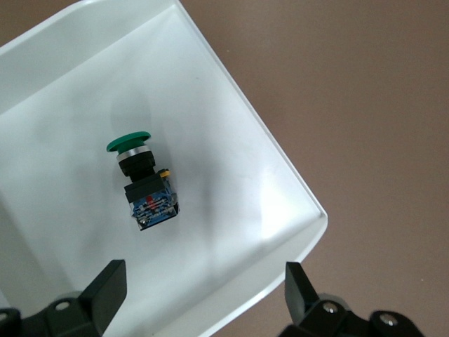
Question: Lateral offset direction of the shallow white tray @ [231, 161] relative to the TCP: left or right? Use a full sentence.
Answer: The shallow white tray @ [231, 161] is positioned to the gripper's right.

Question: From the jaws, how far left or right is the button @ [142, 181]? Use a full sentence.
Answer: The left/right displacement of the button @ [142, 181] relative to the tool tip is 5.9 cm left.

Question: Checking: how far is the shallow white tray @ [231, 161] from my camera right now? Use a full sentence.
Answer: The distance from the camera to the shallow white tray @ [231, 161] is 26.1 cm.

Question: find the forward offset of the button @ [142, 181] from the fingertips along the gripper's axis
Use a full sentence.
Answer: The gripper's remaining advance to be level with the button @ [142, 181] is 6.9 cm.

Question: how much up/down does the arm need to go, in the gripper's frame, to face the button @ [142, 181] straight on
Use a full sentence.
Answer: In end-effector coordinates, the vertical delta from the gripper's pointing axis to the button @ [142, 181] is 4.2 cm up.

